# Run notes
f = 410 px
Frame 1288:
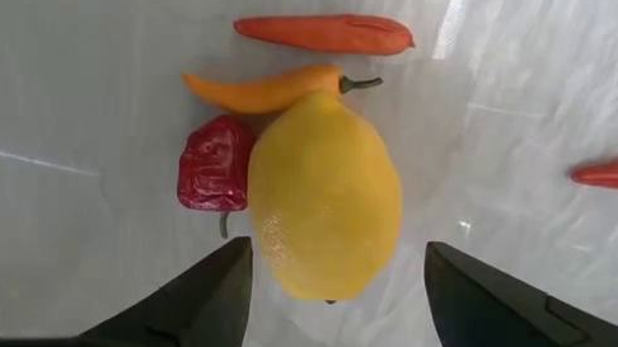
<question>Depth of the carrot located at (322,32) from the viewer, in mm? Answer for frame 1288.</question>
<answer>130mm.</answer>
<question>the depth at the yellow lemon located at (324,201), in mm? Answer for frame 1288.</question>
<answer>107mm.</answer>
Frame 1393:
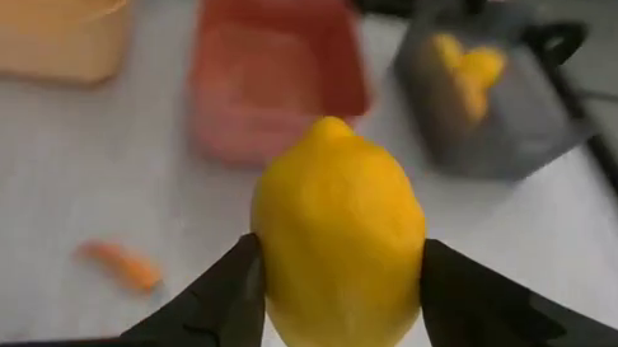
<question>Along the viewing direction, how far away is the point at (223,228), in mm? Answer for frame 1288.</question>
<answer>163mm.</answer>
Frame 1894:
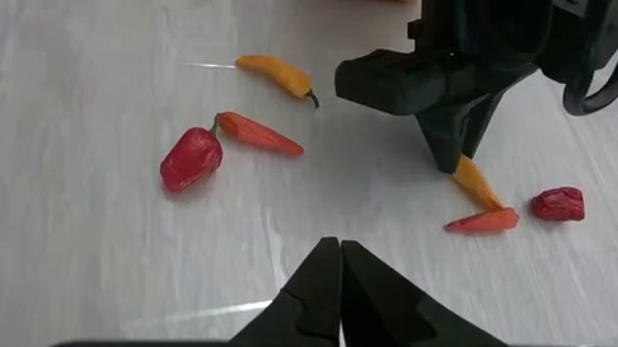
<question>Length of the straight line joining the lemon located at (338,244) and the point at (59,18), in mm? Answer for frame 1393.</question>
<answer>400mm.</answer>
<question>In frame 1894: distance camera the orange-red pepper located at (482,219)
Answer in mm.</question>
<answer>283mm.</answer>
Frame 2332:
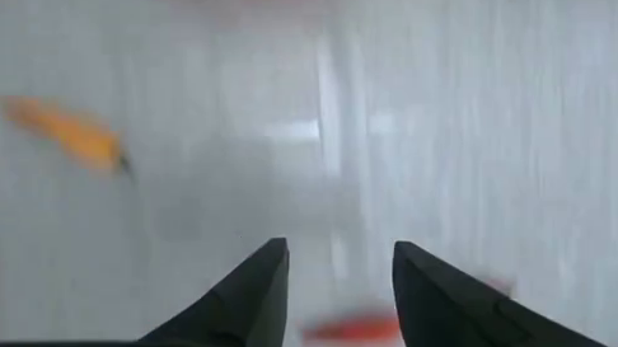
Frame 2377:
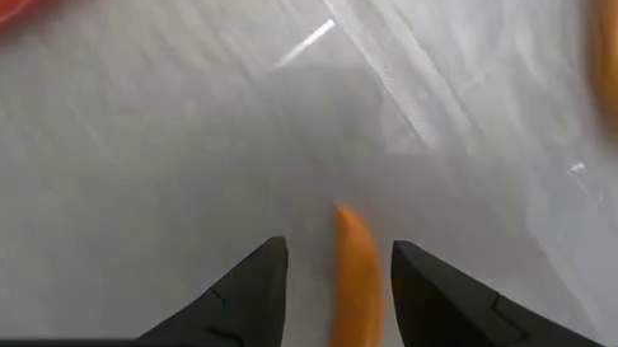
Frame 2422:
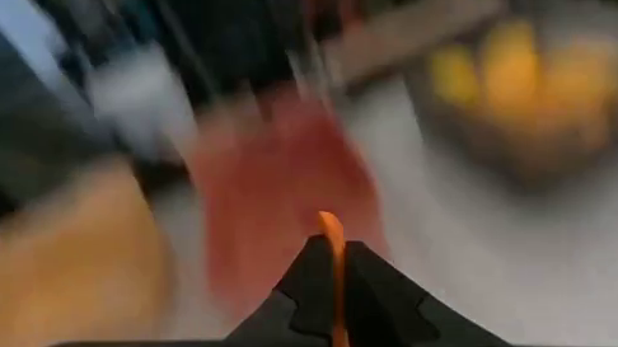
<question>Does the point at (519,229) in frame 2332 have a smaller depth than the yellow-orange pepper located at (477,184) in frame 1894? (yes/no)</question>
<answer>Yes.</answer>
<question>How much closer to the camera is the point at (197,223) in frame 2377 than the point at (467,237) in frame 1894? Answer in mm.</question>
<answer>166mm.</answer>
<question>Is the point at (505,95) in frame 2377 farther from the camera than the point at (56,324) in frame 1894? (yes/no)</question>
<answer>No.</answer>
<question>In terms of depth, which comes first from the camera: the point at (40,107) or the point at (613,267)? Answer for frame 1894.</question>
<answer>The point at (40,107).</answer>
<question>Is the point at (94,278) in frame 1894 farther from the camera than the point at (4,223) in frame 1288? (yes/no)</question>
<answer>Yes.</answer>
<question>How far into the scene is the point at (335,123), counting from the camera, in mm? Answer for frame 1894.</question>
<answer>296mm.</answer>
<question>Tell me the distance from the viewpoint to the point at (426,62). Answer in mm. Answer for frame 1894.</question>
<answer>217mm.</answer>
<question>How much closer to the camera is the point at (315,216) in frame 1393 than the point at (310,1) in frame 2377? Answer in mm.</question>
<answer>22mm.</answer>
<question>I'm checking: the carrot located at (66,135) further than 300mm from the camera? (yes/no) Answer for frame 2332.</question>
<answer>No.</answer>
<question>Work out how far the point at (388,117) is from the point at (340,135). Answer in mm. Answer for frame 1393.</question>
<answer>338mm.</answer>
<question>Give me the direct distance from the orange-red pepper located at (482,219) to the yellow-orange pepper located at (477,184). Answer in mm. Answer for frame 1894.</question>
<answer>27mm.</answer>
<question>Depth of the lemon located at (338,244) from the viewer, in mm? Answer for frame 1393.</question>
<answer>87mm.</answer>
